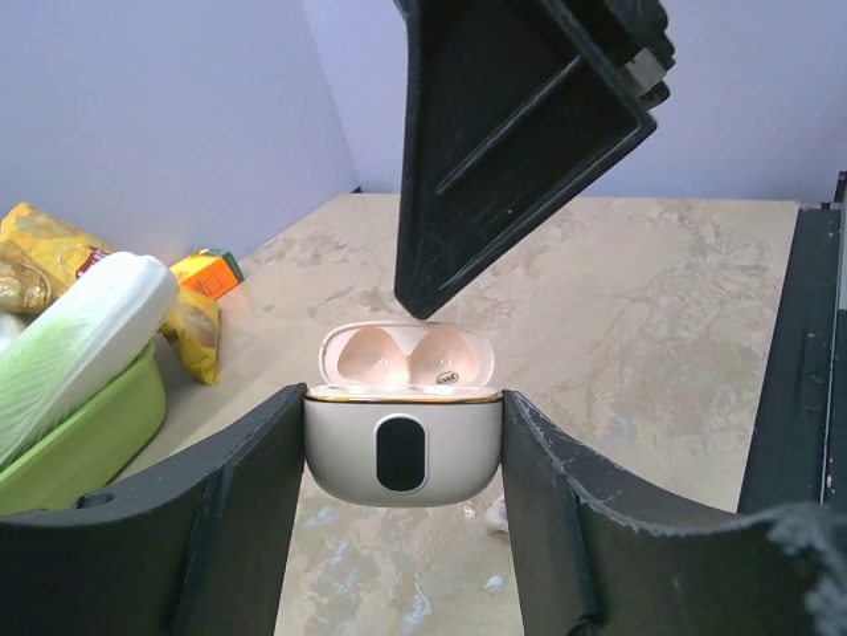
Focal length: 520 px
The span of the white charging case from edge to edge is 5 cm.
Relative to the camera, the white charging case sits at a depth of 13 cm.
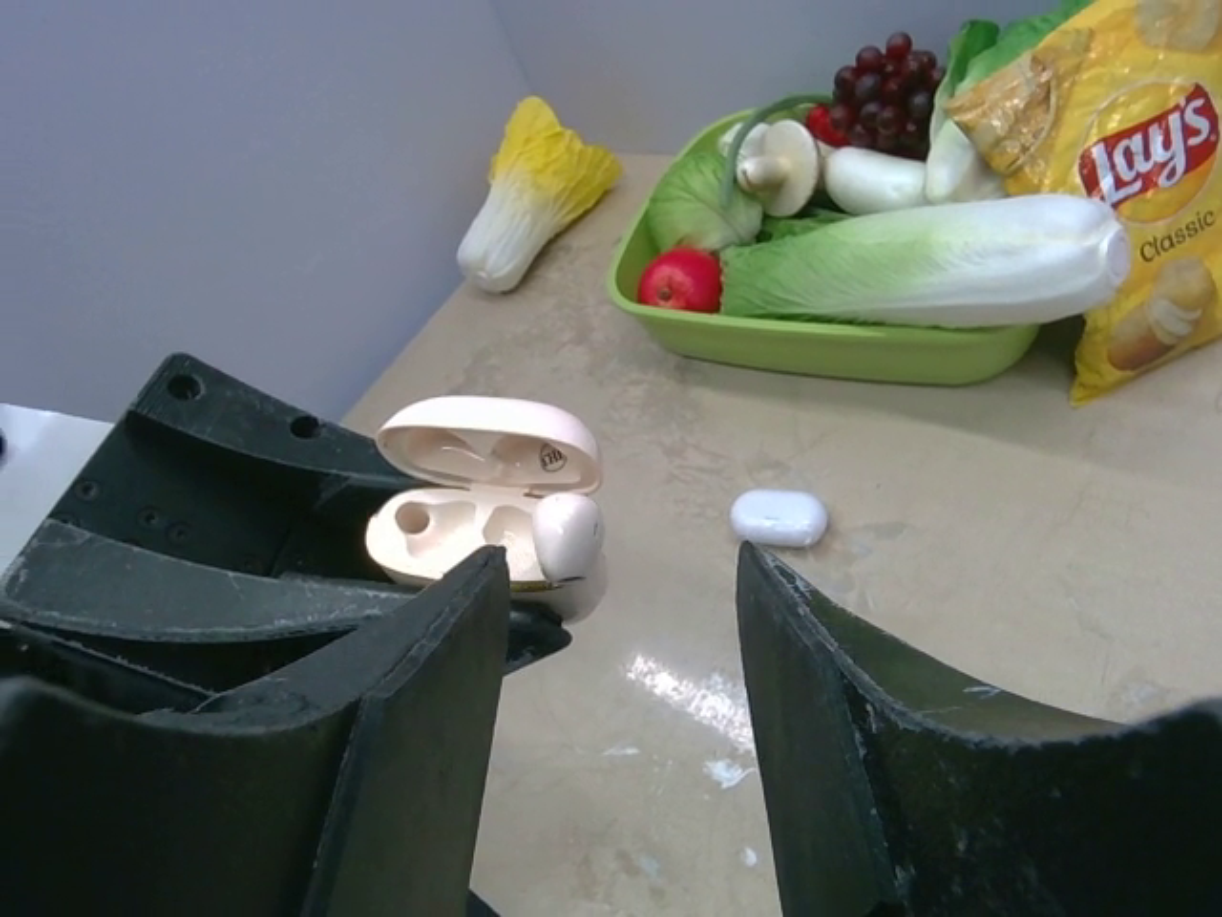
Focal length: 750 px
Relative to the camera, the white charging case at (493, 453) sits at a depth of 17 cm.
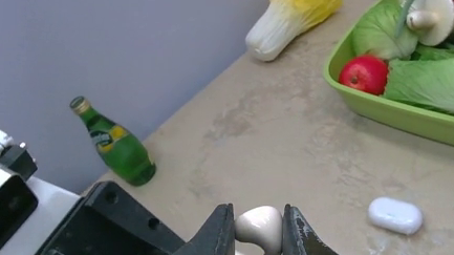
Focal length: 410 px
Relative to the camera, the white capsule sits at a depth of 50 cm.
